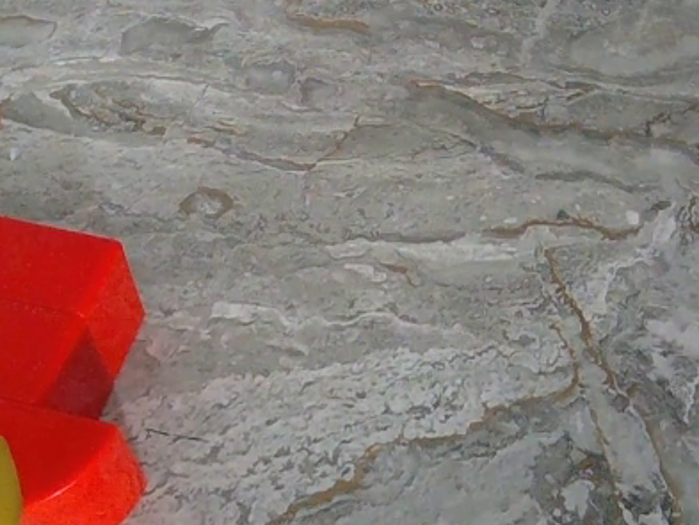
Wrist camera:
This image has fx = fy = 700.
pixel (333,191) camera depth ... 20.2 centimeters
pixel (497,362) z-depth ... 17.5 centimeters
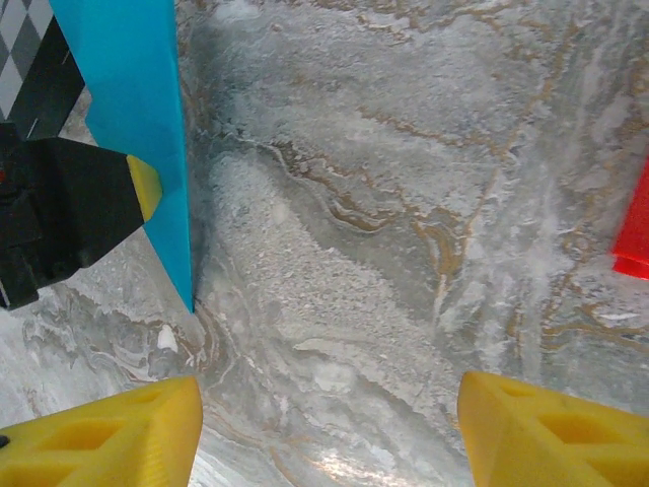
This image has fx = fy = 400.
pixel (530,250) camera depth ... 15.6 centimeters
pixel (362,407) z-depth ... 19.2 centimeters
